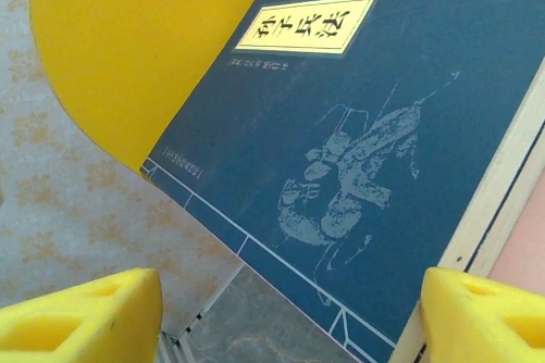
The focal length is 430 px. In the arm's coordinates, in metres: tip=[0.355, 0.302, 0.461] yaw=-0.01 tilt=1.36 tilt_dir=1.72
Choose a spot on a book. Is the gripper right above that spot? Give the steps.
Book: at (362, 142)
Where the gripper would land: (342, 323)
Gap right in the picture: about 0.015 m
Gap up in the picture: about 0.050 m
Picture right, in the arm's axes = (cos(yaw), sin(yaw)) = (cos(-0.01), sin(-0.01)) = (1.000, -0.010)
Picture up, in the arm's axes = (-sin(yaw), cos(yaw)) = (0.010, 1.000)
Move = gap right * picture right + gap up * picture up = 0.015 * (1.000, -0.010) + 0.050 * (0.010, 1.000) = (0.015, 0.050) m
Goal = tip + move = (0.355, 0.302) + (0.015, 0.050) = (0.370, 0.352) m
Distance to move = sqrt(0.015^2 + 0.050^2) = 0.052 m
Lined up (within 0.02 m)? 0.052 >= 0.02, so no
